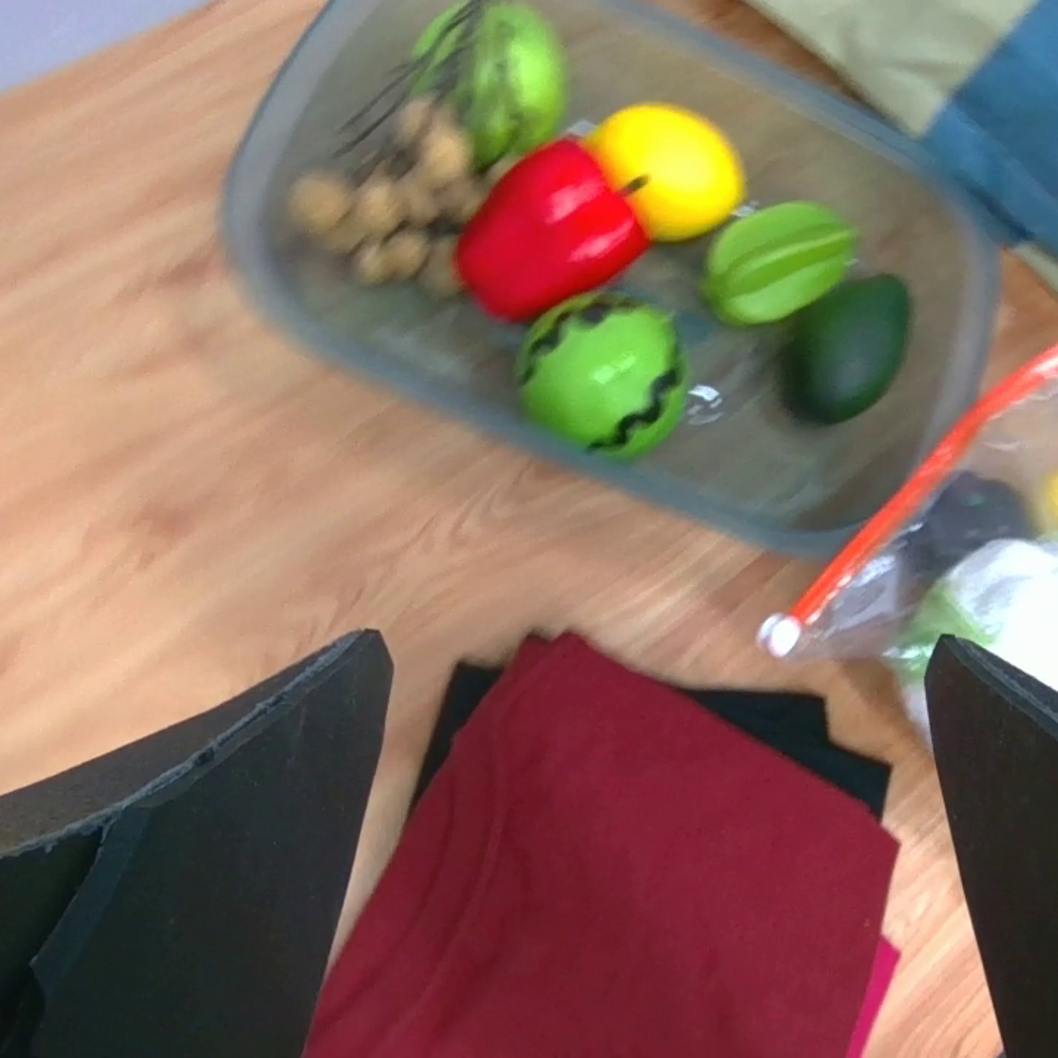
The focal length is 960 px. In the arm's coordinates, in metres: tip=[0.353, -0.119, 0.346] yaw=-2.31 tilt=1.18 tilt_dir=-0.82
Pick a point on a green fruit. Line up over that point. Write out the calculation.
Green fruit: at (600, 357)
Where the gripper would land: (541, 768)
Offset right in the picture ≈ 0.015 m
Offset up in the picture ≈ 0.180 m
Picture right, in the arm's axes = (cos(yaw), sin(yaw)) = (cos(-2.31), sin(-2.31)) = (-0.674, -0.739)
Picture up, in the arm's axes = (-sin(yaw), cos(yaw)) = (0.739, -0.674)
Move = offset right * picture right + offset up * picture up = 0.015 * (-0.674, -0.739) + 0.180 * (0.739, -0.674) = (0.123, -0.132) m
New position = tip + move = (0.353, -0.119) + (0.123, -0.132) = (0.476, -0.251) m
Length of the move = sqrt(0.123^2 + (-0.132)^2) = 0.180 m
Lined up already (within 0.02 m)? 0.180 >= 0.02, so no
